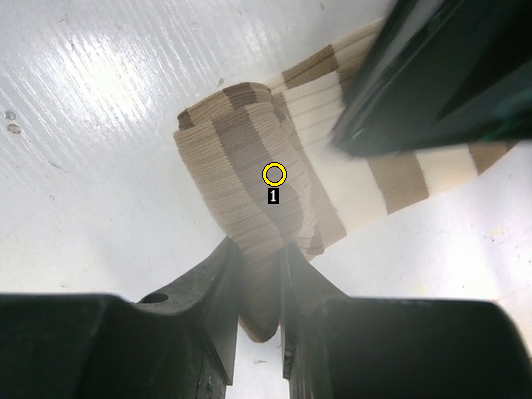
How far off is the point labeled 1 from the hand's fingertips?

41 mm.

